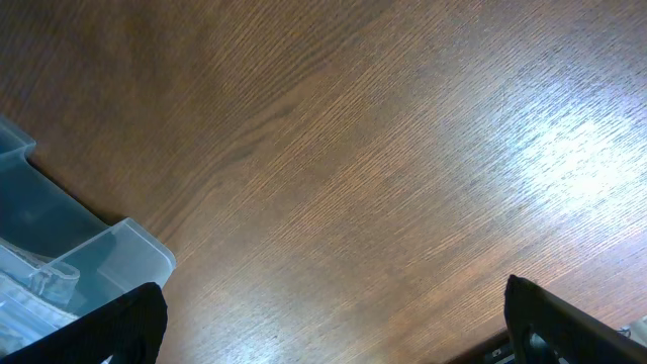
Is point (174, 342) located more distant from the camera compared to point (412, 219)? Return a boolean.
True
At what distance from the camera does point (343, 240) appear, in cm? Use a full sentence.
Measured from the camera, point (343, 240) is 31.2 centimetres away.
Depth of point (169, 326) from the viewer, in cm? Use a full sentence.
The depth of point (169, 326) is 37.6 centimetres.
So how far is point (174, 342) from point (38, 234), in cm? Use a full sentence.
The distance of point (174, 342) from point (38, 234) is about 19.0 centimetres.
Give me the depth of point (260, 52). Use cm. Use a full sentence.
The depth at point (260, 52) is 25.5 centimetres.
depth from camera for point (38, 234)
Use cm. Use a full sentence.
The camera sees point (38, 234) at a depth of 28.8 centimetres.
